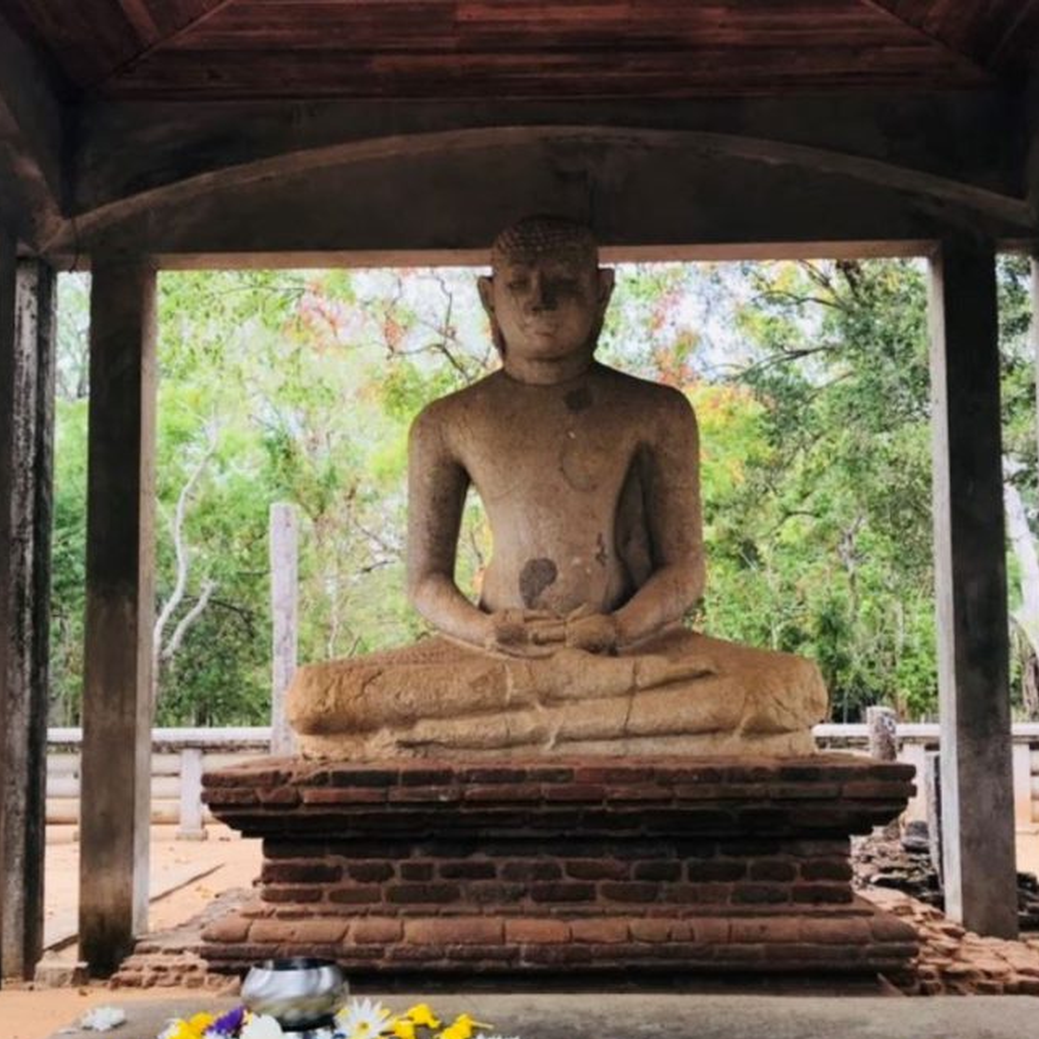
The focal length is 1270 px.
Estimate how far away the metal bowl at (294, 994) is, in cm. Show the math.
Endpoints: (240, 994), (348, 994)
Actual span ≈ 24.6 cm
Span in pixels = 348 - 240 = 108 px
Distance = focal length · actual span / span in pixels = 1270 · 24.6 / 108 = 289.3 cm
